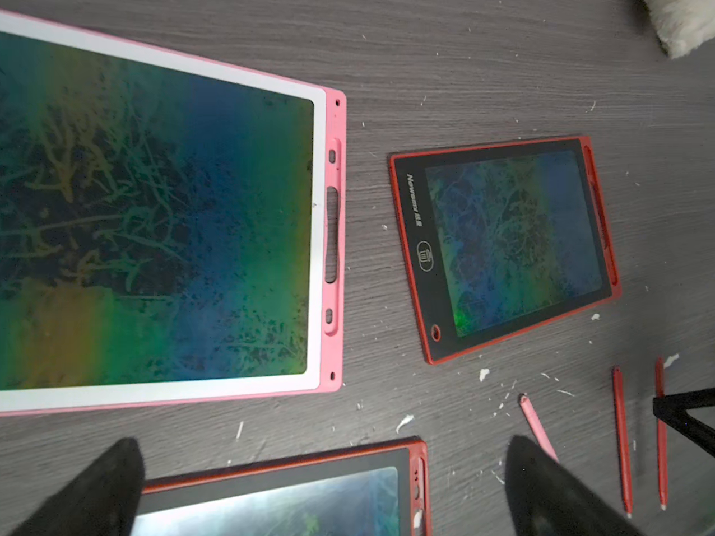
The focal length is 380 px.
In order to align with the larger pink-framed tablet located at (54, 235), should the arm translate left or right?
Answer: I'd say left.
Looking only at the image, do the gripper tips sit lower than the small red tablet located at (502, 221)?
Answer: Yes.
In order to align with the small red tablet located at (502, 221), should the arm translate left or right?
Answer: I'd say right.
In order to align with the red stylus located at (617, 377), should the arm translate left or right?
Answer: I'd say right.
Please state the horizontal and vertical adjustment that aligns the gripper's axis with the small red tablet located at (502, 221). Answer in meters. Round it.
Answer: Go 0.15 m right and 0.03 m down.
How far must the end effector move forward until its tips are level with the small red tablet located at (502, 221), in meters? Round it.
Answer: Still 0.22 m.
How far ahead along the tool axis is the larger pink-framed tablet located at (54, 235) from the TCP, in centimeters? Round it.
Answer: That'd be 11 cm.
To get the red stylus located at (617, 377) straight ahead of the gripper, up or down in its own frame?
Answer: It's down.
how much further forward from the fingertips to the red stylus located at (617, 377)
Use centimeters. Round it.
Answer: The red stylus located at (617, 377): 19 cm.
